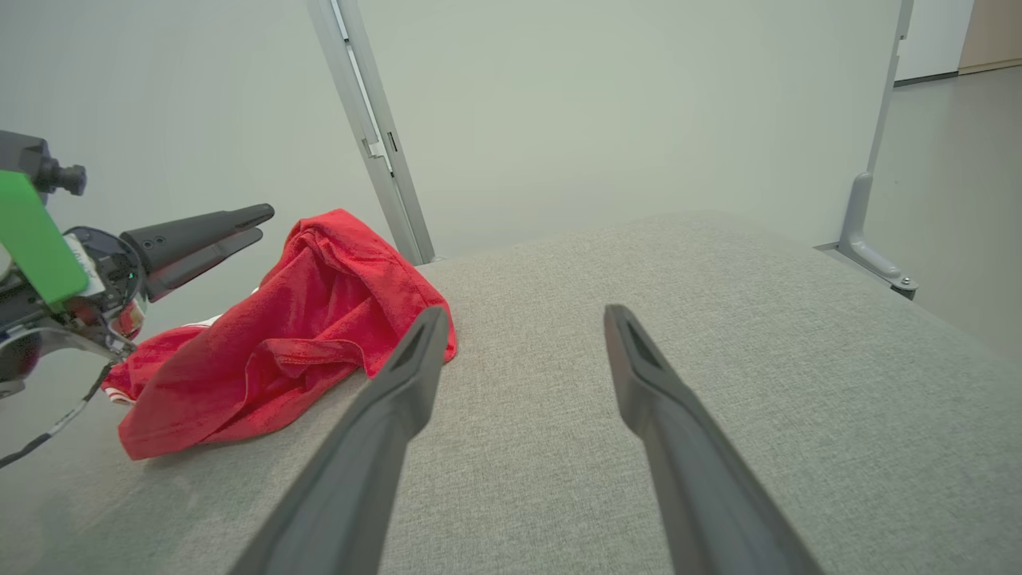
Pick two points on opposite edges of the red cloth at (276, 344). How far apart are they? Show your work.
Actual size ≈ 23.7 cm
Edge pixels: (130, 458), (396, 252)
Size in pixels = √((396 − 130)² + (458 − 252)²) = 336 px
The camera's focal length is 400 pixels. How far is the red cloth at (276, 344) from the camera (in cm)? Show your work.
Distance from the camera = focal length × actual size ÷ size in pixels = 400 × 23.7 ÷ 336 = 28.2 cm
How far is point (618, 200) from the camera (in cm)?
82.4
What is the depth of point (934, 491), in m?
0.184
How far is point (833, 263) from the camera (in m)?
0.362
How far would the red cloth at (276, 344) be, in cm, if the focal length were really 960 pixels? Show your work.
Distance from the camera = focal length × actual size ÷ size in pixels = 960 × 23.7 ÷ 336 = 67.7 cm
